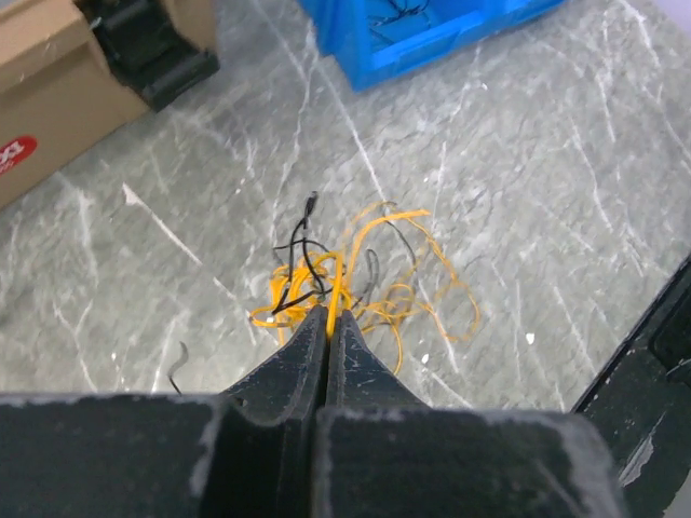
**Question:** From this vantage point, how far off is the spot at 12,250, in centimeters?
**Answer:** 38.6 cm.

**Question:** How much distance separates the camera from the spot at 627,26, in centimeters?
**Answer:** 54.1 cm.

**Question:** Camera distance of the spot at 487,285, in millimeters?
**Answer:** 444 mm.

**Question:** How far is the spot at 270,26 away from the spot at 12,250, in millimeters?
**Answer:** 313 mm.

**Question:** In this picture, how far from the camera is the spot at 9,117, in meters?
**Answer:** 0.307 m.

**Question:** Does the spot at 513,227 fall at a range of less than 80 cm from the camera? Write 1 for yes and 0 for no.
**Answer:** 1

